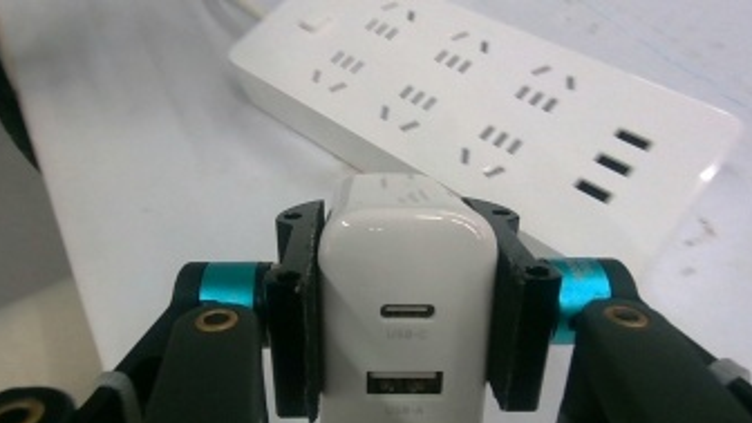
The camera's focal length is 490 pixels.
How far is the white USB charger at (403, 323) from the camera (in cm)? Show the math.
True size ≈ 3.2 cm
Edges: (326, 320), (489, 328)
Size in the image = √((489 − 326)² + (328 − 320)²) = 163 px
Distance = focal length × true size ÷ size in the image = 490 × 3.2 ÷ 163 = 9.6 cm
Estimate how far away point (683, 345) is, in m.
0.069
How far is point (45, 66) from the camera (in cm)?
32.2
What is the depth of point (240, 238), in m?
0.233
